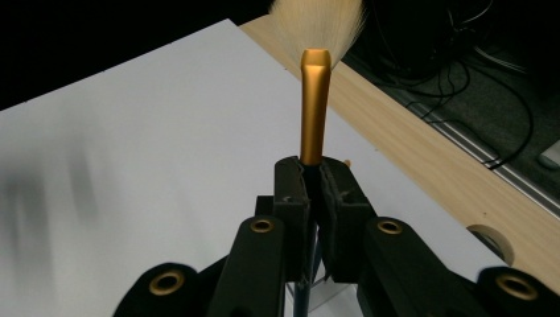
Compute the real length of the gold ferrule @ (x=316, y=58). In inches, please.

Somewhere around 1.5 inches.

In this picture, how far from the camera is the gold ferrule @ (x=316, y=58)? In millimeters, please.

I'd say 84 millimeters.

